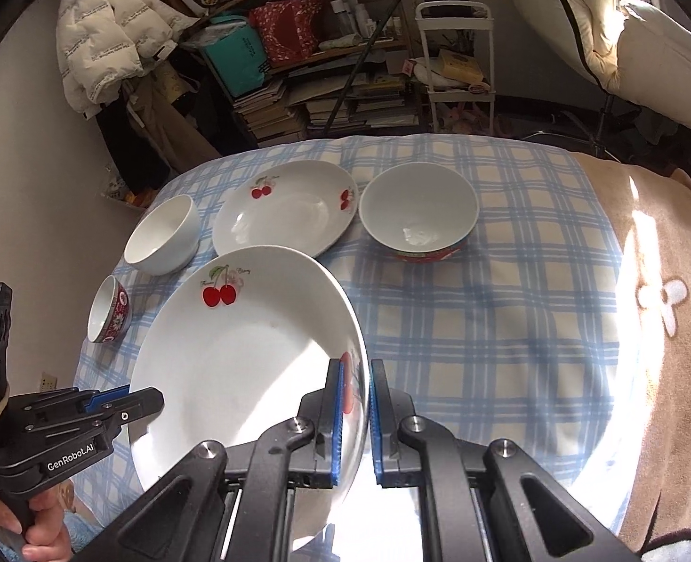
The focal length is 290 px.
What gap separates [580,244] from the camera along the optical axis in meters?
0.22

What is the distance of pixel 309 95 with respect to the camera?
87.7 cm

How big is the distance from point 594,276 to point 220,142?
4.139 feet

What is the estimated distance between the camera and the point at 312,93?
873 mm

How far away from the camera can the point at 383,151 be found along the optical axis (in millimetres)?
372

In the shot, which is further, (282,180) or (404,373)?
(282,180)

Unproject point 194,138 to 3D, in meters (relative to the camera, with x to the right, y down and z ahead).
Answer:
(-0.590, -0.557, 0.922)

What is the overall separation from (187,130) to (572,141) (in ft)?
4.79

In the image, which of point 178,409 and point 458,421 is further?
point 458,421

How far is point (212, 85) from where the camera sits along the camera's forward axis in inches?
35.19

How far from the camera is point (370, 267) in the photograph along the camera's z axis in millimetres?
282

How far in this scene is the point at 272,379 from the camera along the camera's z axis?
0.16 metres

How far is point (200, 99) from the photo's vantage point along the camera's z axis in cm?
90.0

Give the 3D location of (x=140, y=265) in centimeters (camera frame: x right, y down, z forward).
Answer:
(-27.0, -2.3, 31.3)

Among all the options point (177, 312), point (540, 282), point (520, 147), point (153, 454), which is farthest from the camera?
point (520, 147)

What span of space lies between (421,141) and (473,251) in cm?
20.2

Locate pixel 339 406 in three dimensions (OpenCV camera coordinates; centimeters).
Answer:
(-0.2, 4.0, 8.7)

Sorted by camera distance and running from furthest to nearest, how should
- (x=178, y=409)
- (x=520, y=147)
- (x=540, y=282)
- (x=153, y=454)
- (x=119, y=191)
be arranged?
(x=119, y=191)
(x=520, y=147)
(x=540, y=282)
(x=178, y=409)
(x=153, y=454)

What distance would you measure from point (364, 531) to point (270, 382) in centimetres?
15.3

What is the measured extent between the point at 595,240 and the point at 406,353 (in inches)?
9.34

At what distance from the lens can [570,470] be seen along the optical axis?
139 millimetres

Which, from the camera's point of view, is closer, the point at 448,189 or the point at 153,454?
the point at 153,454

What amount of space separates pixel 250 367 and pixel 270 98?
1.01 meters
